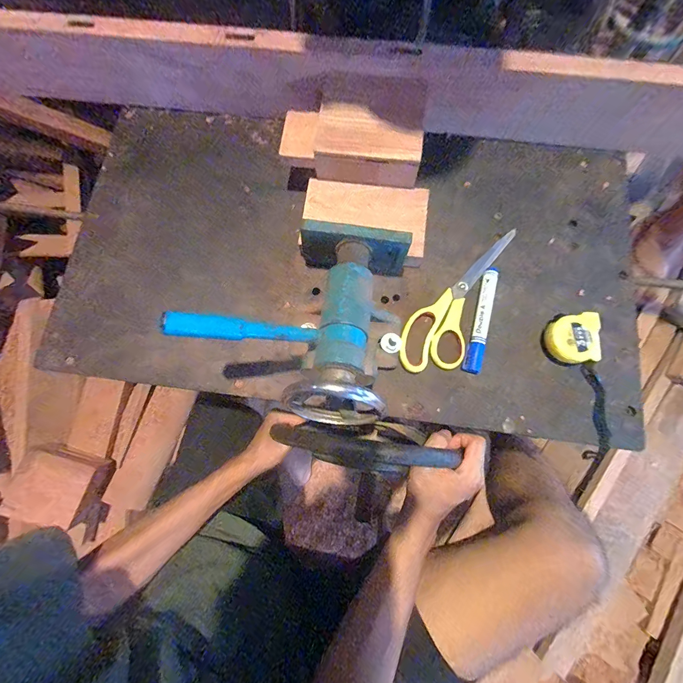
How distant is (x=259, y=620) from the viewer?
17.05 inches

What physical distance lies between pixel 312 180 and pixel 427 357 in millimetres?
273

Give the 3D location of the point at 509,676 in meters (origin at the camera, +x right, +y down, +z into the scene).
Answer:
(0.406, 0.810, 0.825)

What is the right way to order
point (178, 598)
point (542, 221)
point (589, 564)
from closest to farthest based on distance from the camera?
1. point (589, 564)
2. point (178, 598)
3. point (542, 221)

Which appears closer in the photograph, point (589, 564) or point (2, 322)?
point (589, 564)

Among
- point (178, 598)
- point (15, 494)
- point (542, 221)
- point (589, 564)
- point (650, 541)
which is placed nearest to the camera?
point (589, 564)

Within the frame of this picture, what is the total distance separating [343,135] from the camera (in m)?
0.406

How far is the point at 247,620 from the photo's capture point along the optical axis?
1.411ft

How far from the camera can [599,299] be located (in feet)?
1.409

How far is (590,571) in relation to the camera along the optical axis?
369 mm

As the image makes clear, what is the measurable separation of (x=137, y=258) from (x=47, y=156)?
2.145 feet

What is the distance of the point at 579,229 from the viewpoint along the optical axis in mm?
459

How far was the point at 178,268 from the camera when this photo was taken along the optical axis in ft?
1.512

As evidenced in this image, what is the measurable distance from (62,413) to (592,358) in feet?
3.565

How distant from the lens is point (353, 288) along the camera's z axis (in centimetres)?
34.4

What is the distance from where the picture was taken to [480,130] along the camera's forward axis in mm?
475

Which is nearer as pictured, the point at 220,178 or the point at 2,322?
the point at 220,178

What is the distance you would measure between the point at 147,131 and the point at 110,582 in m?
0.595

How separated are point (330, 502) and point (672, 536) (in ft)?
3.055

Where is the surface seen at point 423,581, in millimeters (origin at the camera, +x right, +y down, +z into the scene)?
(98, 288, 409)

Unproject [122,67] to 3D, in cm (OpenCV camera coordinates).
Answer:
(-30.3, -37.9, 47.2)

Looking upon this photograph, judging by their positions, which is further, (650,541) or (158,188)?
(650,541)

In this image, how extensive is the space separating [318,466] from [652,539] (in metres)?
0.937
